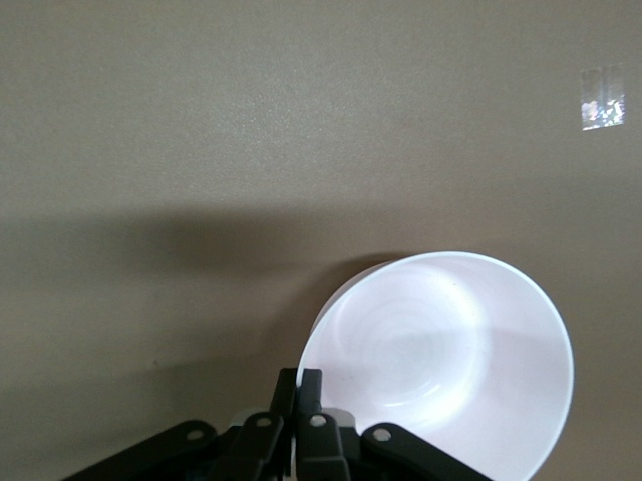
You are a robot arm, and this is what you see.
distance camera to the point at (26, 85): 15.5 cm.
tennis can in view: NO.
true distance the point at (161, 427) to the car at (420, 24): Not found.
